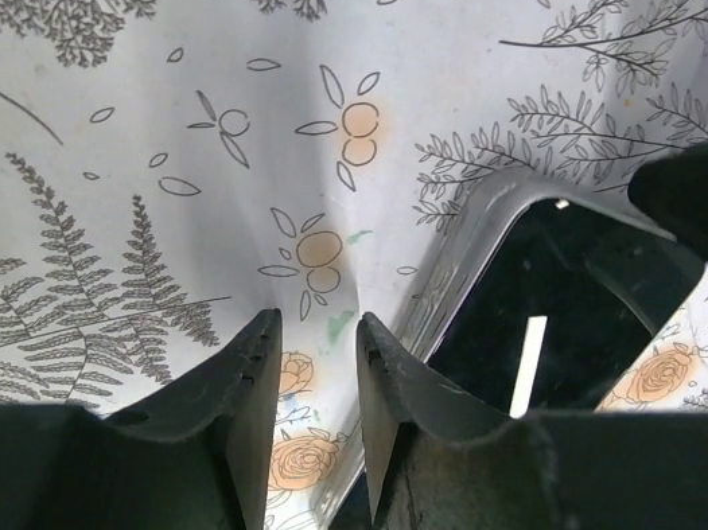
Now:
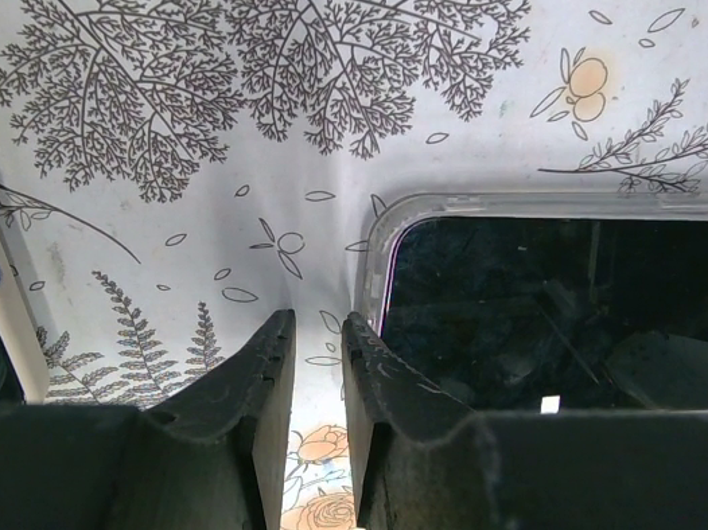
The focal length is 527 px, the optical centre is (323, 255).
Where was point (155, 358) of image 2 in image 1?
[86, 266]
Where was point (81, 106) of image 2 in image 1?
out of view
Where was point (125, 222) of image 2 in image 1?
[42, 91]
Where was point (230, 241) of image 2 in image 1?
[165, 118]
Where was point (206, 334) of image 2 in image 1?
[144, 236]
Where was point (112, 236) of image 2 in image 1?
[27, 108]
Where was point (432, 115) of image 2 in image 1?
out of view
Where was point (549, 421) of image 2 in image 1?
on the gripper
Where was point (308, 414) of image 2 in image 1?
hidden
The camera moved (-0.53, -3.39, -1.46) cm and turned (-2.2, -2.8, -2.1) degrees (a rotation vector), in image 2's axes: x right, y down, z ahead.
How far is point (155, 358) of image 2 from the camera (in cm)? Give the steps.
Match in image 1: (86, 266)
Lens distortion: small
Corrected for the turn = (86, 266) rotated by (2.2, 2.8, 2.1) degrees = (116, 238)
Disparity in y = 238 - 358 = -120 px
Pixels from centre = 238 - 255 = -17 px
Depth = (focal length × move down - pixels from centre × move ahead) / disparity = (527 × (-3.39) - (-17) × (-1.46)) / (-120) = (-1786.53 - 24.82) / (-120) = -1811.35 / (-120) = 15.1 cm
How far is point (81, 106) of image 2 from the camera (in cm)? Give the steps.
Match in image 1: out of view, so can't triangulate
Depth by eye ≈ 11.4 cm
